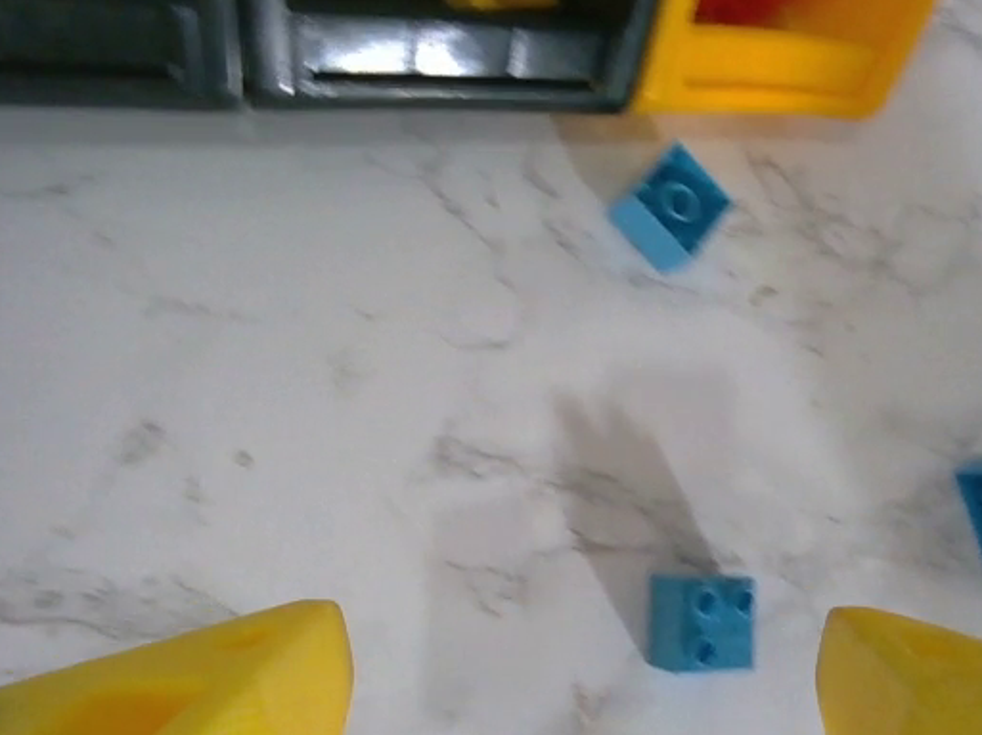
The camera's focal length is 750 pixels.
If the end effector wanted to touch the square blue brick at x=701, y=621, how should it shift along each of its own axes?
right by 1.5in, then down by 4.4in, then forward by 4.5in
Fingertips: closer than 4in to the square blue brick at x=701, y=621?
no
